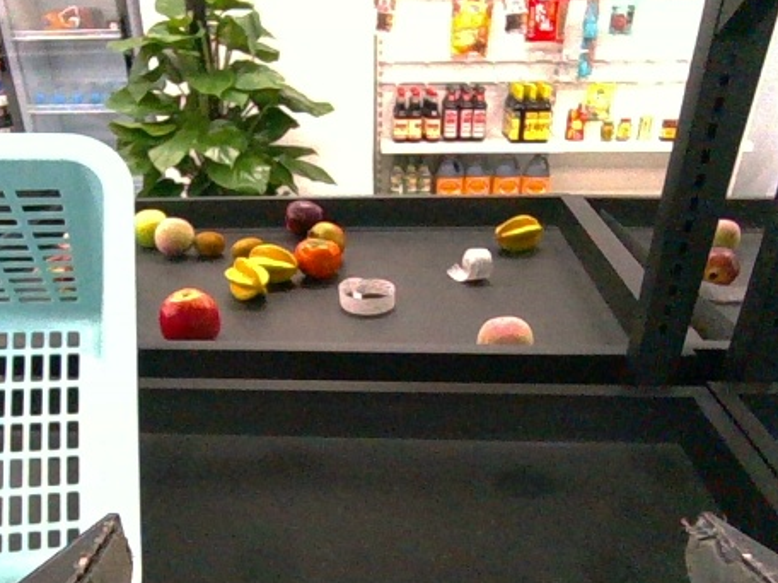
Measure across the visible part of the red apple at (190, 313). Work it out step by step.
Real span ≈ 9.1 cm
Edges: (159, 313), (219, 313)
Apparent span = 219 - 159 = 60 px
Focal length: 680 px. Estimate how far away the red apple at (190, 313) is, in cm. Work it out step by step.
Distance = focal length × real span / apparent span = 680 × 9.1 / 60 = 103.1 cm
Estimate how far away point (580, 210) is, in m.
1.444
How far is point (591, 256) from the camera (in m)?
1.284
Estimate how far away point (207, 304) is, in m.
1.061
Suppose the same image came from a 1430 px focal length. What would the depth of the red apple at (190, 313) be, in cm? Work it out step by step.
Distance = focal length × real span / apparent span = 1430 × 9.1 / 60 = 216.9 cm
